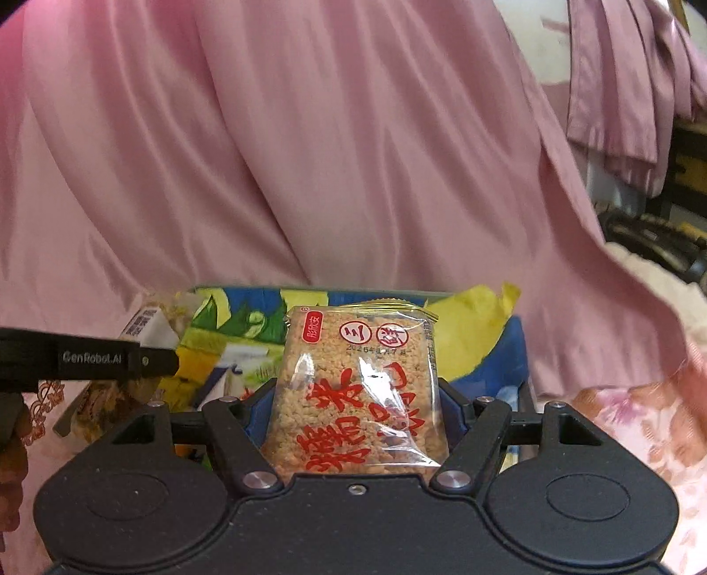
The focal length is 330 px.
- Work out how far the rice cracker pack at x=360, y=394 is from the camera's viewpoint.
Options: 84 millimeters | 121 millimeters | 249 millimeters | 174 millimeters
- 121 millimeters
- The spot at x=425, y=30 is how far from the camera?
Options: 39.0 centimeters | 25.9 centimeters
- 25.9 centimeters
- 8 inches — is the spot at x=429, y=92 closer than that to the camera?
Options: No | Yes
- No
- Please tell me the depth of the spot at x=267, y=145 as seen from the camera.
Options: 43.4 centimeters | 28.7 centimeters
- 28.7 centimeters
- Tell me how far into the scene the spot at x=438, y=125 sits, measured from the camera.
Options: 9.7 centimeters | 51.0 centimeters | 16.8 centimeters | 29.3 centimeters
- 29.3 centimeters
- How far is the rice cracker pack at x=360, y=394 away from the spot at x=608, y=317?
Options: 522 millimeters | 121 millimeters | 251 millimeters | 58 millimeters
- 251 millimeters
